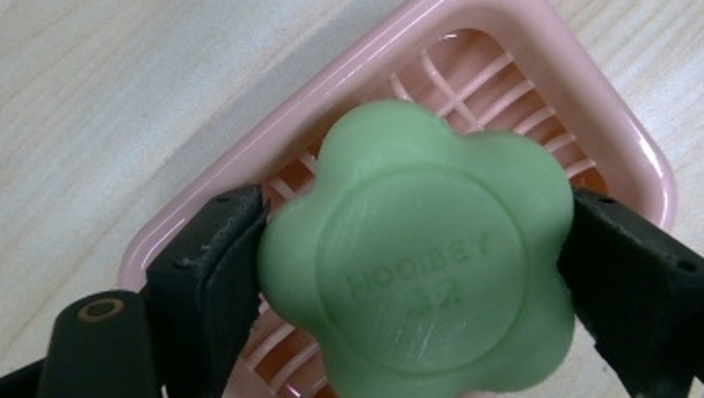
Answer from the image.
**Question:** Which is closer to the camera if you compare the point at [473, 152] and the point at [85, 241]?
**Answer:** The point at [473, 152] is closer to the camera.

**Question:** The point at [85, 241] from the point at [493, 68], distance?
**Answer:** Somewhere around 12.7 centimeters.

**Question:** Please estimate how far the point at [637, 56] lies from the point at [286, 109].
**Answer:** About 10.8 centimeters.

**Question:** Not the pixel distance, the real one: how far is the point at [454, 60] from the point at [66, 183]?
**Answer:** Looks like 11.7 centimeters.

